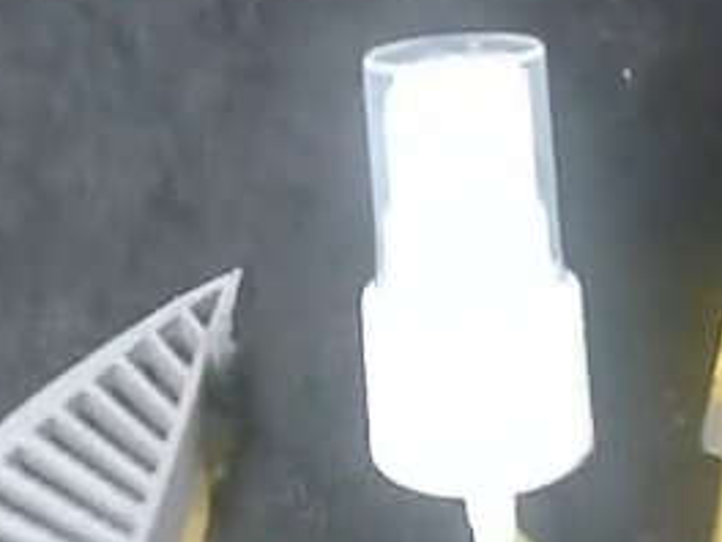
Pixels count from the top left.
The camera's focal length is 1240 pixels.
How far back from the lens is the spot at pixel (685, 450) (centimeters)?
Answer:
Around 15 cm.
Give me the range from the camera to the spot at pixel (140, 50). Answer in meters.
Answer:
About 0.14 m from the camera.
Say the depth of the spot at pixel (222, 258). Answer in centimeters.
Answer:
15 cm.
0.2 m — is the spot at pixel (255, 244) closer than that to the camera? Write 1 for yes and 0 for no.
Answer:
1
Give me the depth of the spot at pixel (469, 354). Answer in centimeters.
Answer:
About 12 cm.
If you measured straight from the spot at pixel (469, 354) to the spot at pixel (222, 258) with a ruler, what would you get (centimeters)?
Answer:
Best guess: 4 cm.
